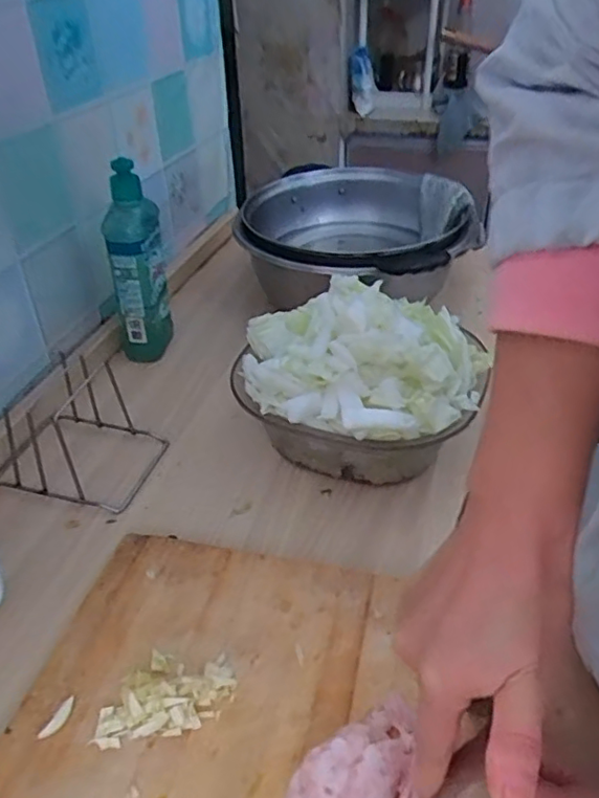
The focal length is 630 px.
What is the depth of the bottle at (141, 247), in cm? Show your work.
Opposite edges: (122, 157), (148, 362)
True span ≈ 21.9 cm
Span in the image = √((148 - 122)² + (362 - 157)²) = 207 px
Distance from the camera = focal length × true span / span in the image = 630 × 21.9 / 207 = 66.7 cm
